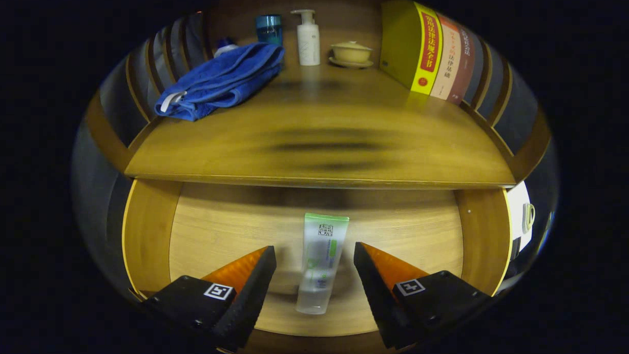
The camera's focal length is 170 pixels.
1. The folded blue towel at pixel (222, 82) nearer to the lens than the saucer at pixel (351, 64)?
yes
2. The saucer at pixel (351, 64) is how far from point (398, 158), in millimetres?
274
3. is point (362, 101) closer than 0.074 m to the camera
no
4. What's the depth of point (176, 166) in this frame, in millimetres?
125
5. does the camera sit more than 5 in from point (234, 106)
yes
